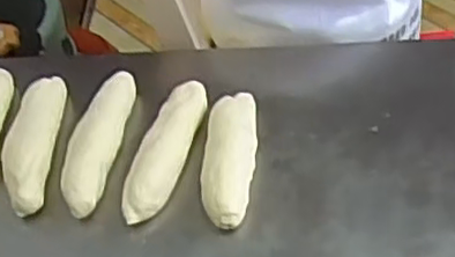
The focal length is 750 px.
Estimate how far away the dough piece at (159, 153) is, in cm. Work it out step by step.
Edges: (193, 81), (132, 226)
Physical size ≈ 14.3 cm
Apparent size = √((193 - 132)² + (226 - 81)²) = 157 px
Distance from the camera = focal length × physical size / apparent size = 750 × 14.3 / 157 = 68.3 cm
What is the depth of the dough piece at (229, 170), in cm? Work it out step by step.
Edges: (240, 92), (221, 229)
Physical size ≈ 12.4 cm
Apparent size = √((240 - 221)² + (229 - 92)²) = 138 px
Distance from the camera = focal length × physical size / apparent size = 750 × 12.4 / 138 = 67.4 cm
